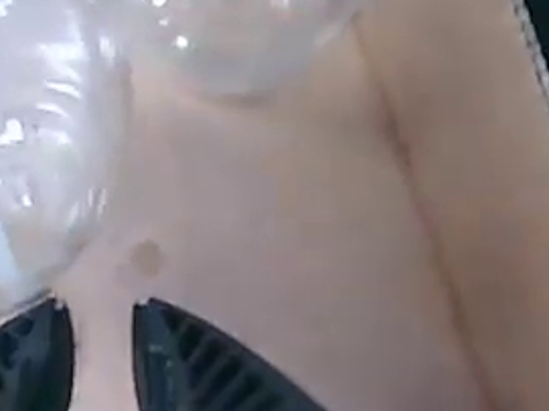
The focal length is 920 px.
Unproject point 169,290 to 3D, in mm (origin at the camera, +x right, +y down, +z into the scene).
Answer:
(-19, 16, 167)

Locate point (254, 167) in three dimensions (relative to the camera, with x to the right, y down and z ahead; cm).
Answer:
(-0.4, -0.7, 17.1)

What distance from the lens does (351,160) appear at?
0.17 m

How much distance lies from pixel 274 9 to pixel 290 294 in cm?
5.3

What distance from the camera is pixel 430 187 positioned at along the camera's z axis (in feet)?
0.56

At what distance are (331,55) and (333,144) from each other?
0.055 feet

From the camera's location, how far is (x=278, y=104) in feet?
0.57

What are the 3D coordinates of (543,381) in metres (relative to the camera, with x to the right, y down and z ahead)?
(0.043, 0.029, 0.155)

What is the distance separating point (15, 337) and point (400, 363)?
0.261 feet

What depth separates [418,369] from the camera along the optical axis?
173 millimetres

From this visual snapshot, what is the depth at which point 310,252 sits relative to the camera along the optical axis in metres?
0.17

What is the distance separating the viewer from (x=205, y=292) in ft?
0.55

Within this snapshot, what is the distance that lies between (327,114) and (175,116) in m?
0.03

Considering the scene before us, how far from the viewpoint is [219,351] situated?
0.12 meters

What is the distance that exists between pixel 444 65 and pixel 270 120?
0.03m

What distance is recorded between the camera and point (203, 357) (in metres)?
0.12

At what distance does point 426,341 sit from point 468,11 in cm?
6.1

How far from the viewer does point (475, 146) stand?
154mm
